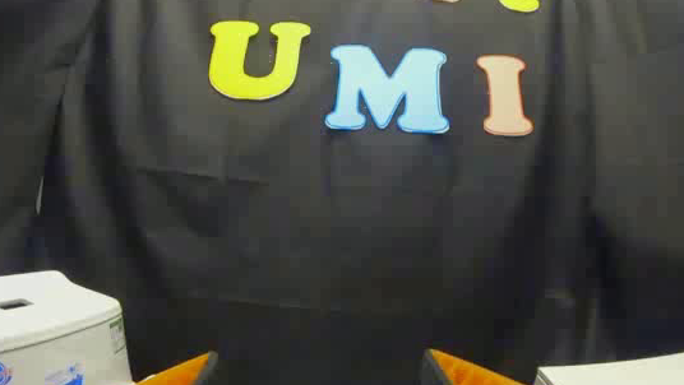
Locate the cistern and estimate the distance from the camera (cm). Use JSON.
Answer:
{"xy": [3, 344], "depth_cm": 35.6}

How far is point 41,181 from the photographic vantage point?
3.571ft

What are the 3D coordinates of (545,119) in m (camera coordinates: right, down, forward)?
(0.624, -0.252, 1.157)

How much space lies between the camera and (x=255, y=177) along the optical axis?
1146 millimetres

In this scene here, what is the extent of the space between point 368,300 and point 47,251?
1.03m

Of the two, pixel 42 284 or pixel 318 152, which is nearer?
pixel 42 284

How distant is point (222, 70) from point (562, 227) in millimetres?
1132

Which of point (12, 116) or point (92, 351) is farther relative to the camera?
point (12, 116)

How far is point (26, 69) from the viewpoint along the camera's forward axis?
3.137 feet

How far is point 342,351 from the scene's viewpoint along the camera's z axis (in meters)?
1.13

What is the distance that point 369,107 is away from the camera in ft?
3.81

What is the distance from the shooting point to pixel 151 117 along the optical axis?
1149 millimetres

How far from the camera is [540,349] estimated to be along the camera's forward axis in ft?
3.58

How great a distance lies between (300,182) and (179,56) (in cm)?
58.6

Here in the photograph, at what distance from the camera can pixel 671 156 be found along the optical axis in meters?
0.84

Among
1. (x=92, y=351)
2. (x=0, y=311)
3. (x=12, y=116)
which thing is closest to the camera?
(x=0, y=311)

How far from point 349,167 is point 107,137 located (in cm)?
74.2

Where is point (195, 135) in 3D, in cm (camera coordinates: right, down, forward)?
(-42.0, -18.7, 114.3)
